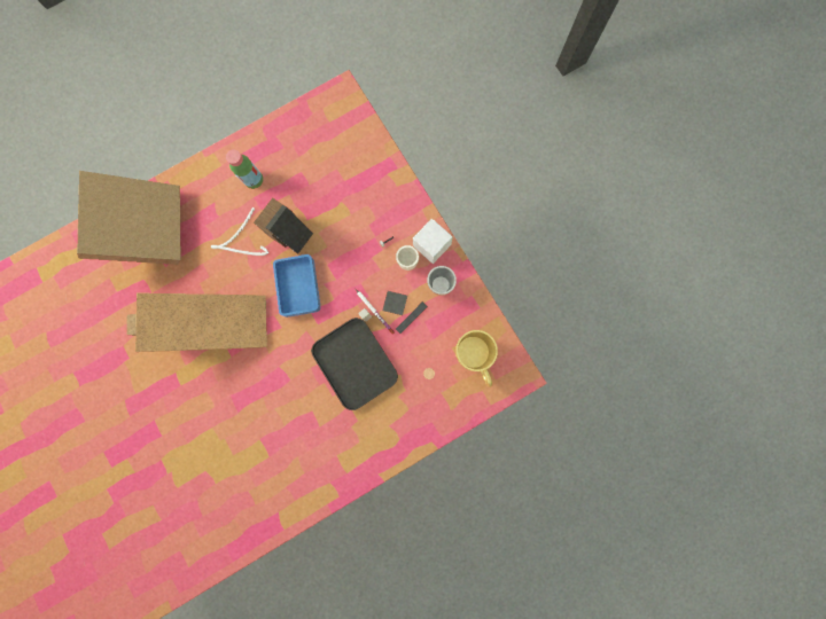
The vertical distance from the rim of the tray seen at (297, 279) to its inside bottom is 1.9 centimeters.
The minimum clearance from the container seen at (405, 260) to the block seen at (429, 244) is 0.8 centimeters.
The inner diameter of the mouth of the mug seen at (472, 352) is 7.4 centimeters.
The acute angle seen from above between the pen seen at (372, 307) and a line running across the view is 49°.
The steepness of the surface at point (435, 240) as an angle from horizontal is 0°.
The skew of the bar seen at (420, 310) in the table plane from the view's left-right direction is 45°.
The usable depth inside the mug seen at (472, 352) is 6.7 centimeters.
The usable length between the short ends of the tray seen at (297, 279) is 11.5 centimeters.
